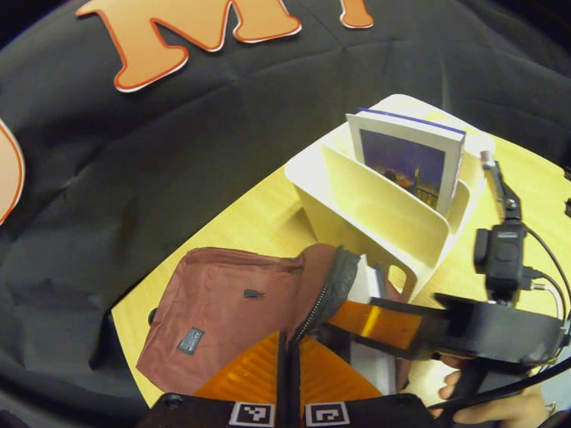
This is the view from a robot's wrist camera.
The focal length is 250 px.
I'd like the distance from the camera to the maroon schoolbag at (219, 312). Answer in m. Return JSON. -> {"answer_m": 0.345}
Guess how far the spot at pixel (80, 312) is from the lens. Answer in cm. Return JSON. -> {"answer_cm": 41.2}
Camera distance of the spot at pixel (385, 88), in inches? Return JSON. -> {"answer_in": 30.2}
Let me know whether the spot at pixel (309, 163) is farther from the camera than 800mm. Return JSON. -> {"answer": false}
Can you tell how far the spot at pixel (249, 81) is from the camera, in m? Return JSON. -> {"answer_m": 0.432}
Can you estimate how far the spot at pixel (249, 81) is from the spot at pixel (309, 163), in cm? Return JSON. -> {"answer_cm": 24.7}
